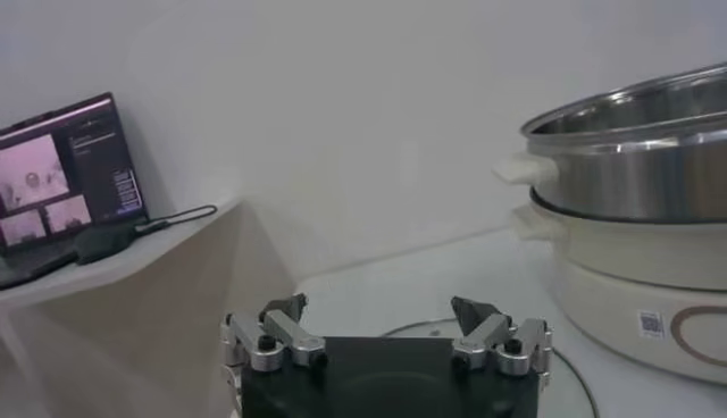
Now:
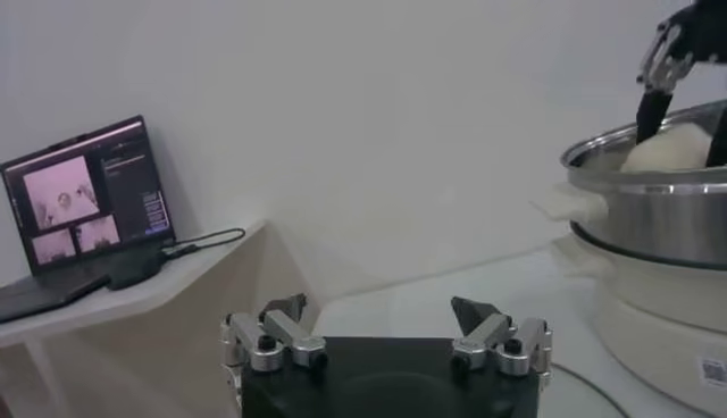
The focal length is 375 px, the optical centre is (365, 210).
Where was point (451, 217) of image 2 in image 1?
[424, 194]
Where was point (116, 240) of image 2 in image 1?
[87, 220]
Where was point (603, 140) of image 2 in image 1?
[562, 113]
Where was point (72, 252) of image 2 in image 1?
[42, 233]
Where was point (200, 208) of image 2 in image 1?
[174, 187]
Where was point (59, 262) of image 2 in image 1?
[29, 244]
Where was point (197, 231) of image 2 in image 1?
[170, 209]
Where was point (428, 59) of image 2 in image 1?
[400, 35]
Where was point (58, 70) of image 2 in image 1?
[19, 44]
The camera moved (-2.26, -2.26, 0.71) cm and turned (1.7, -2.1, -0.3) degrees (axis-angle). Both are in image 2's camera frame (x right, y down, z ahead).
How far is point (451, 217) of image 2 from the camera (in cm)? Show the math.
Same point in image 1: (424, 194)
Lens distortion: small
Without the rotation = (424, 194) rotated by (-1.7, 2.1, 0.3) degrees = (438, 205)
Shift in x = 438 - 451 = -13 px
Pixels from centre = 438 - 365 = 73 px
Depth = (focal length · move right - pixels from centre · move ahead) / shift = (375 · (-2.26) - 73 · 0.71) / (-13) = (-847.5 - 51.83) / (-13) = -899.33 / (-13) = 69.2 cm
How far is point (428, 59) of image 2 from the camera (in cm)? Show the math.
Same point in image 1: (400, 35)
Lens distortion: small
Without the rotation = (400, 35) rotated by (-1.7, 2.1, 0.3) degrees = (414, 48)
Shift in x = 414 - 428 = -14 px
Pixels from centre = 414 - 365 = 49 px
Depth = (focal length · move right - pixels from centre · move ahead) / shift = (375 · (-2.26) - 49 · 0.71) / (-14) = (-847.5 - 34.79) / (-14) = -882.29 / (-14) = 63.0 cm
